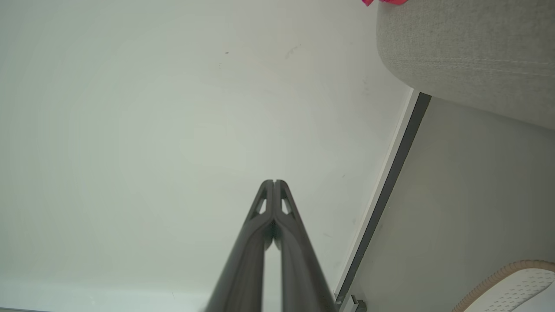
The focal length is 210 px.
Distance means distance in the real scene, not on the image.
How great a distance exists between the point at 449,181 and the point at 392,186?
221 millimetres

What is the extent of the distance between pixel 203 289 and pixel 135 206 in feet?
1.707

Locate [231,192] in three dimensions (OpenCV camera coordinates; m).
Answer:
(-0.158, 0.070, 0.738)

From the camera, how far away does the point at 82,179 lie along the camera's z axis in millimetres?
663

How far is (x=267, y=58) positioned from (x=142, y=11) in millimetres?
307

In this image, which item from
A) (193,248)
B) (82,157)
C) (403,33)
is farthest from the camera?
(193,248)

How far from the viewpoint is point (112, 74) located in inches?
20.98

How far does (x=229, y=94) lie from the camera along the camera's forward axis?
58.1 centimetres

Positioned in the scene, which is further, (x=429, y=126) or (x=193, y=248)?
(x=193, y=248)

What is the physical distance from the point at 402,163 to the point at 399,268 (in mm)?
358

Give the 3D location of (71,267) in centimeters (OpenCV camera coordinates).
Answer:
(-86.8, 40.0, 85.5)

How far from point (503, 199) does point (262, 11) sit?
67.1 centimetres

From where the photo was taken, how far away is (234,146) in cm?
65.6

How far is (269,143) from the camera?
25.89 inches

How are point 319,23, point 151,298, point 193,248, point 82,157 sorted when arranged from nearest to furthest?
point 319,23
point 82,157
point 193,248
point 151,298

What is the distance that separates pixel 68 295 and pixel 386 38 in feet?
4.985

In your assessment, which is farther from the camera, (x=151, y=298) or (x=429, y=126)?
(x=151, y=298)

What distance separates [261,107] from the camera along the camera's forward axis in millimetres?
604

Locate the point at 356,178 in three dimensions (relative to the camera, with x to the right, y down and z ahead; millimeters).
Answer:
(276, 20, 741)

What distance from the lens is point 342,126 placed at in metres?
0.647

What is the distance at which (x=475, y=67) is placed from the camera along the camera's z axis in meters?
0.182

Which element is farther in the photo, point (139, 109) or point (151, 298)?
point (151, 298)

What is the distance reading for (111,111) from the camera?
576mm
